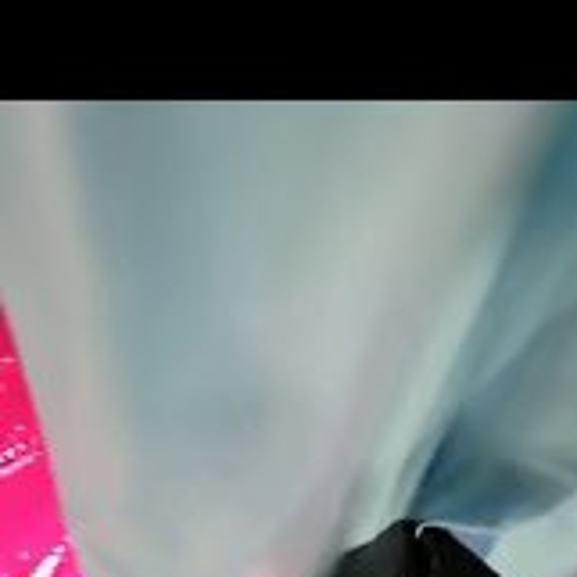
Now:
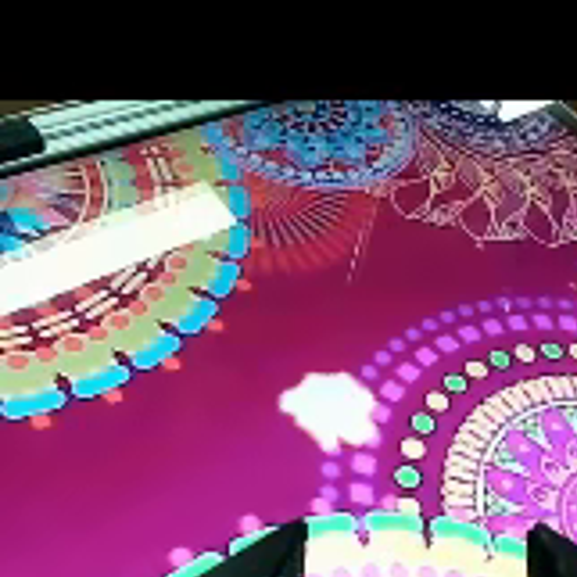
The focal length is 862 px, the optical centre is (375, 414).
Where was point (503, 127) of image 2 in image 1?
out of view
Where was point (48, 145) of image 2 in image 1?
out of view
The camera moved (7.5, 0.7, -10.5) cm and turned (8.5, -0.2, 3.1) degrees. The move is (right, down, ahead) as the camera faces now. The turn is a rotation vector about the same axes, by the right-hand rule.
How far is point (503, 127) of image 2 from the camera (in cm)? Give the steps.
Match in image 1: out of view, so can't triangulate
Depth ≈ 117.8 cm
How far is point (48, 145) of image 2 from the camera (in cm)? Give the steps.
Match in image 1: out of view, so can't triangulate
Depth ≈ 96.4 cm
